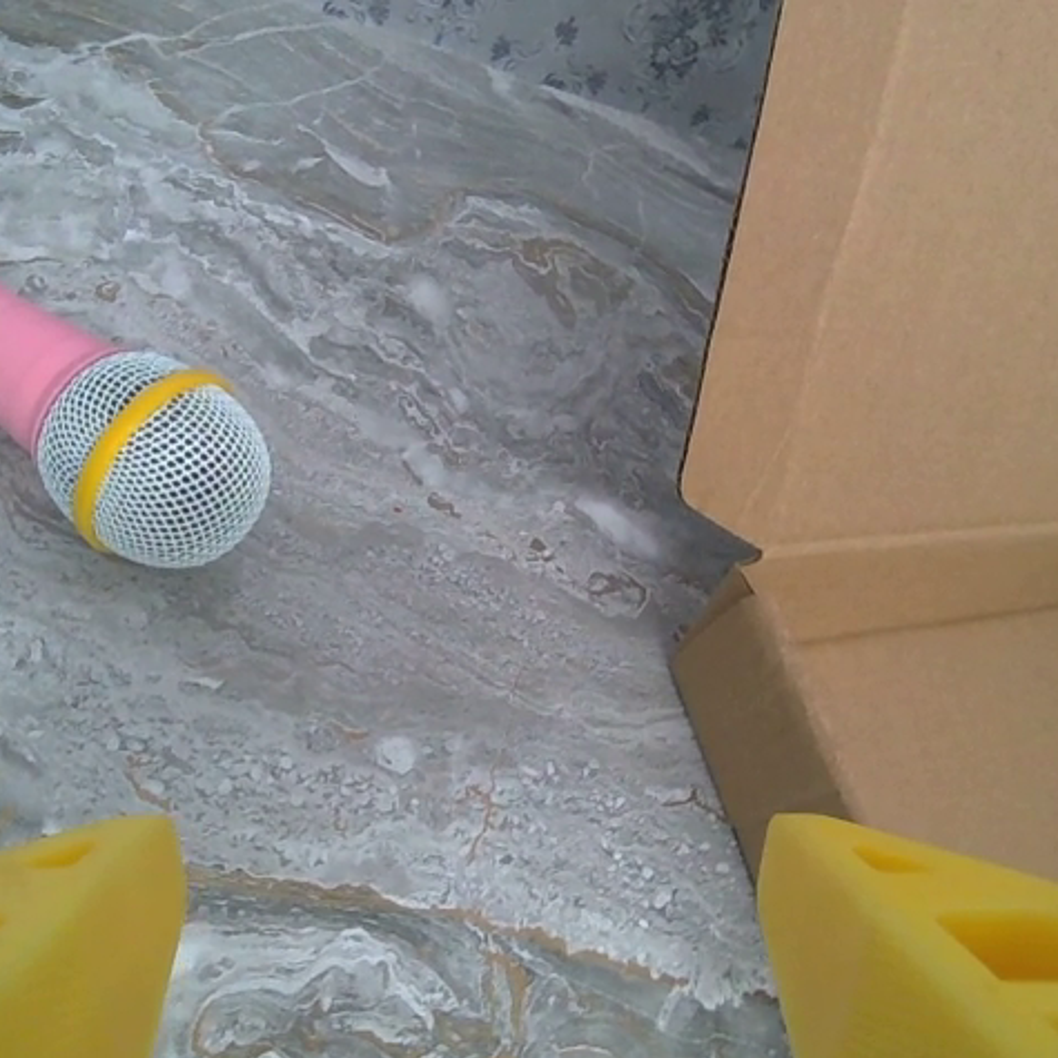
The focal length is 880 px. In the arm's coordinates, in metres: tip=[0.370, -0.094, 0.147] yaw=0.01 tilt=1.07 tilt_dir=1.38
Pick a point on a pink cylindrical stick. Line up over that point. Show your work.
Pink cylindrical stick: at (5, 350)
Spot straight below the gripper: (277, 998)
Offset right in the picture ≈ -0.090 m
Offset up in the picture ≈ 0.134 m
Picture right, in the arm's axes = (cos(yaw), sin(yaw)) = (cos(0.01), sin(0.01)) = (1.000, 0.010)
Picture up, in the arm's axes = (-sin(yaw), cos(yaw)) = (-0.010, 1.000)
Move = offset right × picture right + offset up × picture up = -0.090 × (1.000, 0.010) + 0.134 × (-0.010, 1.000) = (-0.091, 0.133) m
New position = tip + move = (0.370, -0.094) + (-0.091, 0.133) = (0.279, 0.039) m
Distance to move = √((-0.091)² + 0.133²) = 0.161 m
Lined up before moving (within 0.02 m)? 0.161 ≥ 0.02, so no
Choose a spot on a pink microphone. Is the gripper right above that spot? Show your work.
Pink microphone: at (152, 457)
Spot straight below the gripper: (277, 998)
Offset right in the picture ≈ -0.049 m
Offset up in the picture ≈ 0.103 m
Picture right, in the arm's axes = (cos(yaw), sin(yaw)) = (cos(0.01), sin(0.01)) = (1.000, 0.010)
Picture up, in the arm's axes = (-sin(yaw), cos(yaw)) = (-0.010, 1.000)
Move = offset right × picture right + offset up × picture up = -0.049 × (1.000, 0.010) + 0.103 × (-0.010, 1.000) = (-0.050, 0.103) m
New position = tip + move = (0.370, -0.094) + (-0.050, 0.103) = (0.320, 0.009) m
Distance to move = √((-0.050)² + 0.103²) = 0.114 m
Lined up (within 0.02 m)? 0.114 ≥ 0.02, so no
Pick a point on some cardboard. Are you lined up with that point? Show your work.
Cardboard: at (925, 433)
Spot straight below the gripper: (277, 998)
Offset right in the picture ≈ 0.153 m
Offset up in the picture ≈ 0.139 m
Picture right, in the arm's axes = (cos(yaw), sin(yaw)) = (cos(0.01), sin(0.01)) = (1.000, 0.010)
Picture up, in the arm's axes = (-sin(yaw), cos(yaw)) = (-0.010, 1.000)
Move = offset right × picture right + offset up × picture up = 0.153 × (1.000, 0.010) + 0.139 × (-0.010, 1.000) = (0.152, 0.141) m
New position = tip + move = (0.370, -0.094) + (0.152, 0.141) = (0.522, 0.047) m
Distance to move = √(0.152² + 0.141²) = 0.207 m
Lined up (within 0.02 m)? 0.207 ≥ 0.02, so no
